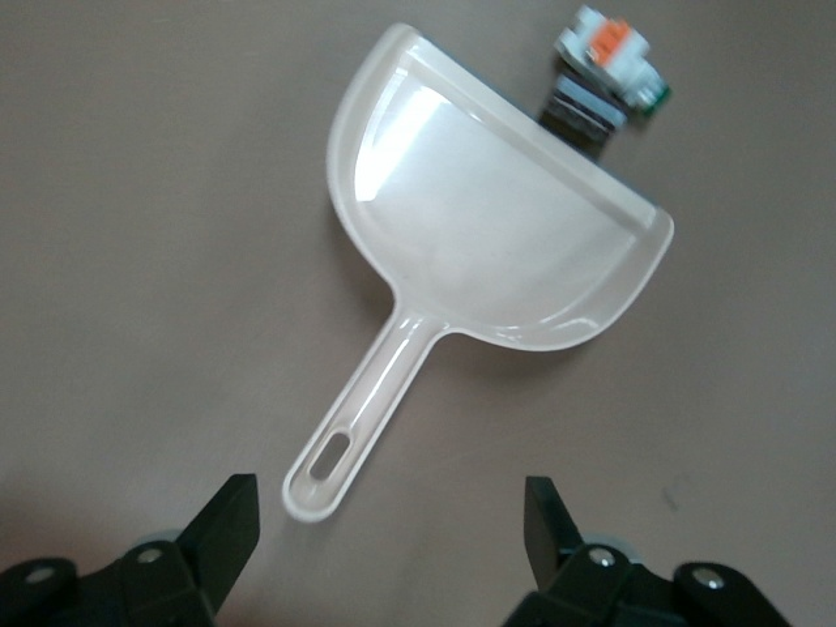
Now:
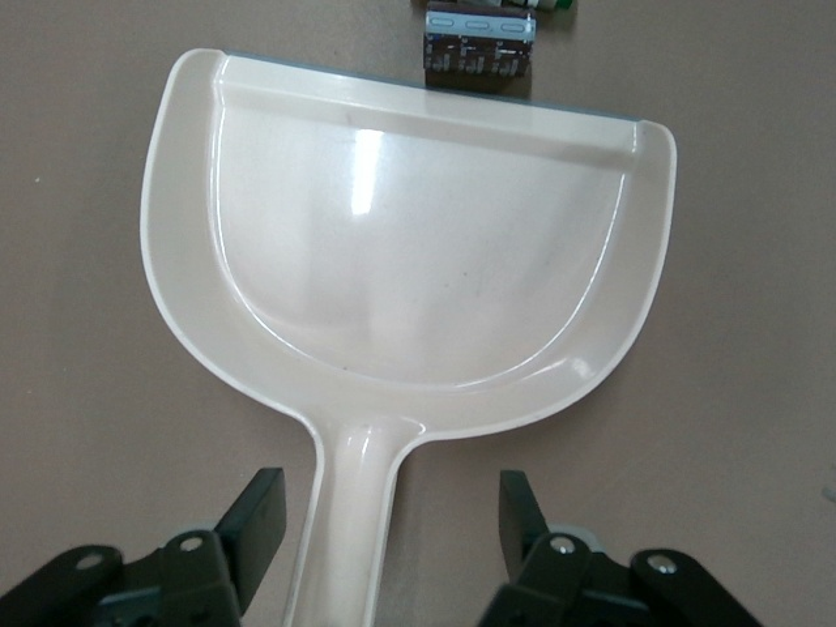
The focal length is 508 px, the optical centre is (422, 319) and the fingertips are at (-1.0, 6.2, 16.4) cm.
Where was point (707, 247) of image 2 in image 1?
[665, 307]
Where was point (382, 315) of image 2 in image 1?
[444, 254]
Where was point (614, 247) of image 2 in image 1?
[608, 280]
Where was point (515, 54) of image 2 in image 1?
[604, 129]
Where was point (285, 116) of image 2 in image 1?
[439, 94]
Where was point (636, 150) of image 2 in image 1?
[648, 225]
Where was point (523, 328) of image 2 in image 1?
[530, 302]
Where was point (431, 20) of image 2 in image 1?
[562, 82]
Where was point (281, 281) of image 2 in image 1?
[389, 201]
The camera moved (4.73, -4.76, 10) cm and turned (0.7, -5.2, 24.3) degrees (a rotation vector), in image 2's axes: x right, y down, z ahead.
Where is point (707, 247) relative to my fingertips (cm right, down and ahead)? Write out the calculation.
In image 1: (665, 307)
Lens distortion: small
Without the rotation = (665, 307) rotated by (-0.7, 5.2, -24.3) degrees = (696, 199)
Disparity in y = 199 - 247 = -48 px
Pixels from centre = 199 - 319 = -120 px
Depth = (focal length * move down - pixels from centre * move ahead) / disparity = (508 * (-4.76) - (-120) * 10) / (-48) = (-2418.08 - (-1200)) / (-48) = -1218.08 / (-48) = 25.4 cm
Right of the camera ~ 14.4 cm
Down from the camera ~ -3.6 cm
Offset = (right, down, depth) - fingertips = (14.4, -3.6, 25.4) - (-1.0, 6.2, 16.4) = (15.4, -9.8, 9.0) cm
Between the fingers? no
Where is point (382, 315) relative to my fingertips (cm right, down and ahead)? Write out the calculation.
In image 1: (444, 254)
Lens distortion: small
Without the rotation = (444, 254) rotated by (-0.7, 5.2, -24.3) degrees = (461, 247)
Disparity in x = 461 - 382 = 79 px
Pixels from centre = 461 - 422 = 39 px
Depth = (focal length * move right - pixels from centre * move ahead) / disparity = (508 * 4.73 - 39 * 10) / 79 = (2402.84 - 390) / 79 = 2012.84 / 79 = 25.5 cm
Right of the camera = (x - centre x) * depth / focal length = (382 - 422) * 25.5 / 508 = -2.0 cm
Down from the camera = (y - centre y) * depth / focal length = (315 - 319) * 25.5 / 508 = -0.2 cm
Offset = (right, down, depth) - fingertips = (-2.0, -0.2, 25.5) - (-1.0, 6.2, 16.4) = (-1.0, -6.4, 9.1) cm
Between the fingers? no
